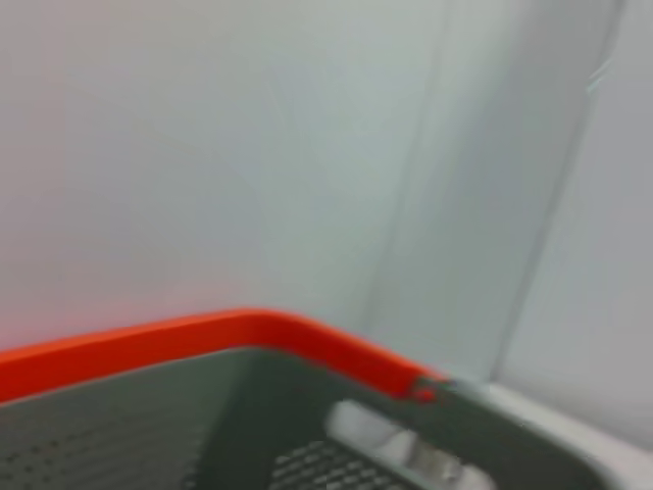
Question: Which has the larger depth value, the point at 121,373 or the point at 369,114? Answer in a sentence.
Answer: Ranking the point at 121,373 and the point at 369,114 by depth, the farther comes out as the point at 369,114.

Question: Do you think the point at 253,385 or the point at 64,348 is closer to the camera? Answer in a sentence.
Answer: The point at 253,385 and the point at 64,348 differ in depth, and the closer of them is the point at 64,348.

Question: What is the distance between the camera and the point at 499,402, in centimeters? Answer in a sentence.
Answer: The camera sees the point at 499,402 at a depth of 82.4cm.

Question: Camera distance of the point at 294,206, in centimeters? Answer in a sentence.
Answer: Seen from the camera, the point at 294,206 lies at a depth of 43.3cm.

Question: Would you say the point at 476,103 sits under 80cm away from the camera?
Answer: Yep

